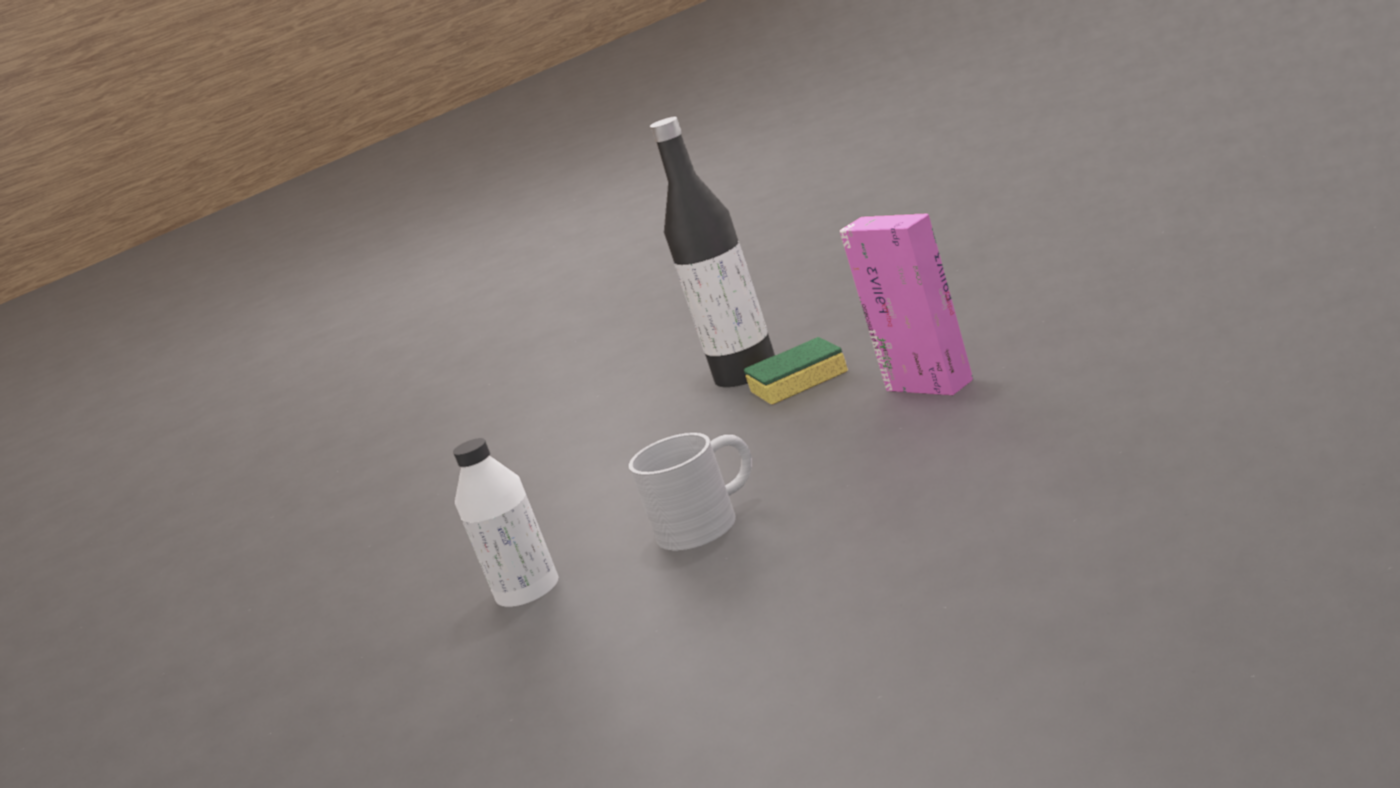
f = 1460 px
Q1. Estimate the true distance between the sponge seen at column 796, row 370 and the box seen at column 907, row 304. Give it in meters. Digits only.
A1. 0.18

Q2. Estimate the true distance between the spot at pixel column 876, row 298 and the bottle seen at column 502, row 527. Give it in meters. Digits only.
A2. 0.44

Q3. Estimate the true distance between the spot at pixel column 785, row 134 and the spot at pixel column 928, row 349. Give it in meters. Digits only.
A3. 1.50

